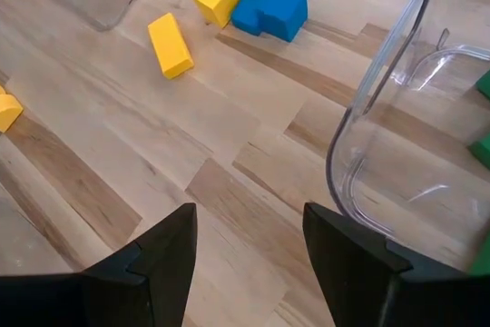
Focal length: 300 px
* **the blue block at (278, 17) left/right of gripper:** right
* **tool tip to the yellow block at (169, 44):** 232 millimetres
* **fingertip plane to the blue block at (278, 17):** 168 millimetres
